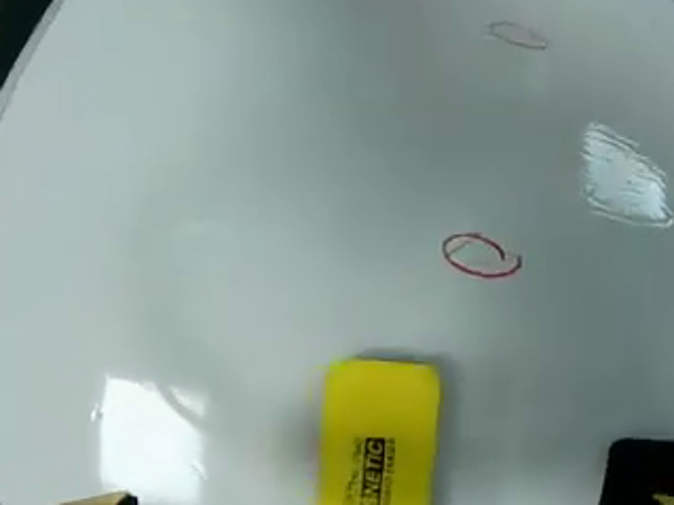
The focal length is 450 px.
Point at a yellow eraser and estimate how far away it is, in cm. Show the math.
Location: (377, 440)
Edge pixels: (320, 478), (430, 485)
Size in pixels = sqrt((430 - 320)^2 + (485 - 478)^2) = 110 px
Actual size ≈ 4.6 cm
Distance from the camera = focal length * actual size / size in pixels = 450 * 4.6 / 110 = 18.8 cm
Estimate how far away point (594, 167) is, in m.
0.239
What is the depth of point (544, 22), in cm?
25.6
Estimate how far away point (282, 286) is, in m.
0.211
